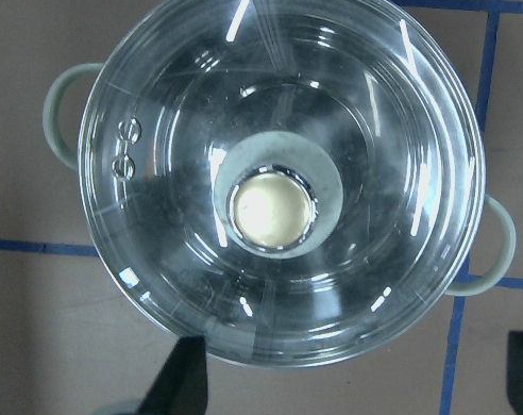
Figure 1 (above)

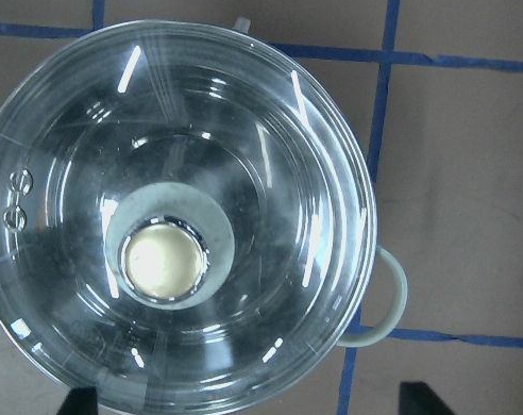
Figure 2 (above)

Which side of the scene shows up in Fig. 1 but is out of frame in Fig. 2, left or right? left
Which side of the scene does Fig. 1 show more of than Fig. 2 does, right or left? left
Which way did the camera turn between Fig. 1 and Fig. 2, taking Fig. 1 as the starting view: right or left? right
